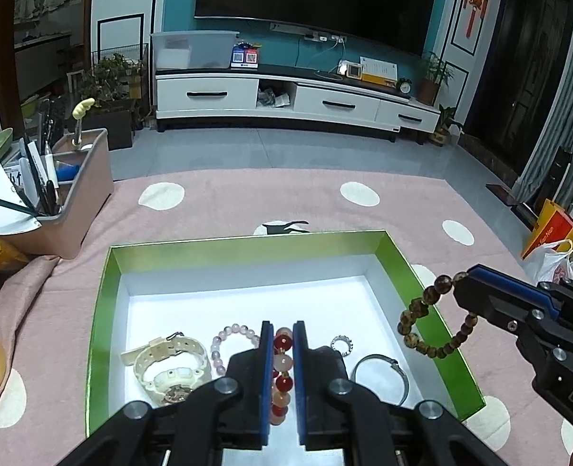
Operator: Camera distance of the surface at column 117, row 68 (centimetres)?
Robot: About 132.1 cm.
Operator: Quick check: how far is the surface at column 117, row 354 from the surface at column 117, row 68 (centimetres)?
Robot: About 178.2 cm.
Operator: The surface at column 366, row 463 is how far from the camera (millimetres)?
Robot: About 46 mm.
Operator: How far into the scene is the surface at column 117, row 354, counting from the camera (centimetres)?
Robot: About 19.8 cm.
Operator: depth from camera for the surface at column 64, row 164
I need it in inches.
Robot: About 12.4 in.
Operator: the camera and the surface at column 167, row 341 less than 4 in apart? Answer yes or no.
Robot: No.
